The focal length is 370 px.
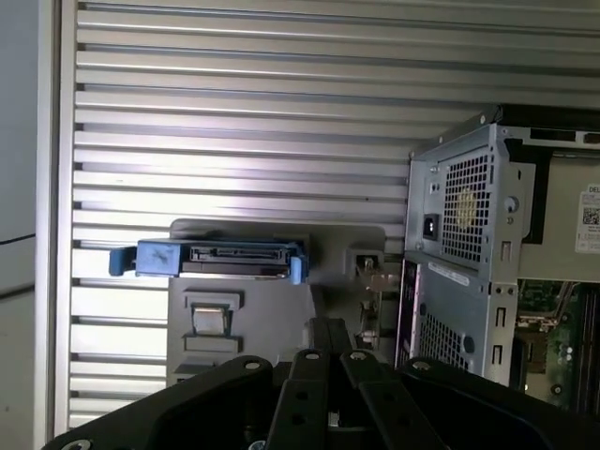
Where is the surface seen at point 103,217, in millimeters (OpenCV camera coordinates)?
(-201, -13, 376)

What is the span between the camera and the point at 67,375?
0.383 meters

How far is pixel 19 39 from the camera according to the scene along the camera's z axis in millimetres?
1084

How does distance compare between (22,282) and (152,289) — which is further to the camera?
(22,282)

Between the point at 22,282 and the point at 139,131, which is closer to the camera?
the point at 139,131

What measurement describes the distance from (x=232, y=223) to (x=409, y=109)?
0.212 m

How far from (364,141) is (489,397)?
12.24 inches

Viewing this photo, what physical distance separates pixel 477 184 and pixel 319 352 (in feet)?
0.634

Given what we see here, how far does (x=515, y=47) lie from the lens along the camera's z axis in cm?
36.9

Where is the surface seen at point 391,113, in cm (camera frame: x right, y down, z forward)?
(9.1, -11.6, 37.2)

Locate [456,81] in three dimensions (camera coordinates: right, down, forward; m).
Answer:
(0.156, -0.149, 0.370)

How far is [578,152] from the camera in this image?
0.217m

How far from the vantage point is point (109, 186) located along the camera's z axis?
1.235 feet

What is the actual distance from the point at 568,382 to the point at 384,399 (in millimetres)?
401

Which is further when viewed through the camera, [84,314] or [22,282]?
[22,282]

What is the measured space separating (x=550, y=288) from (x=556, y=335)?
0.050 metres

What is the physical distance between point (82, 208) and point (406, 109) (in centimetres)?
34.6

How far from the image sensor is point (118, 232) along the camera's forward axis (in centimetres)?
37.7

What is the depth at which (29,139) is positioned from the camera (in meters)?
1.111

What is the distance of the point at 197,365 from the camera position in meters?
0.372

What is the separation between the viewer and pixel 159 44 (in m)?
0.366
